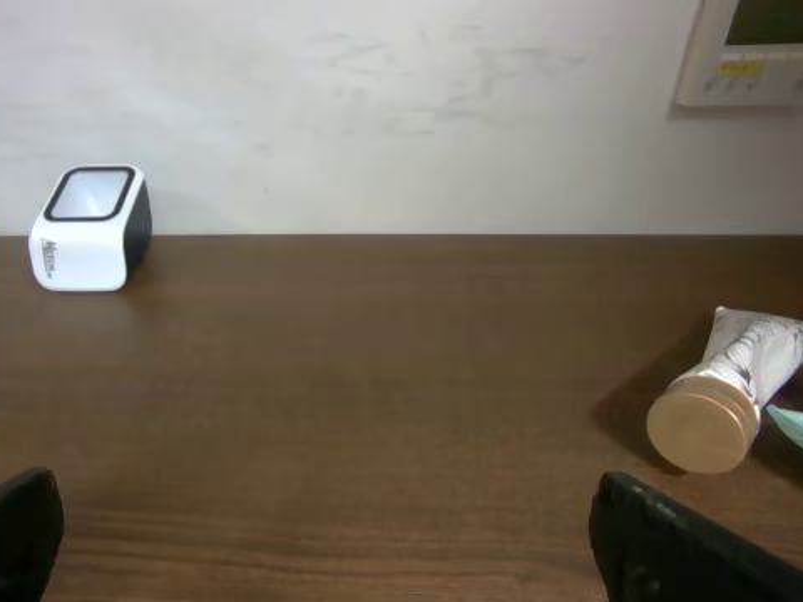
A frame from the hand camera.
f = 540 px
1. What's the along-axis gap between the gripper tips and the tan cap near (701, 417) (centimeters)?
16.7 cm
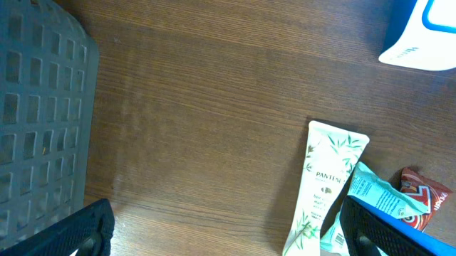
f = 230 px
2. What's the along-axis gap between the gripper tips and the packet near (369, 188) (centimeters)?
15.5 cm
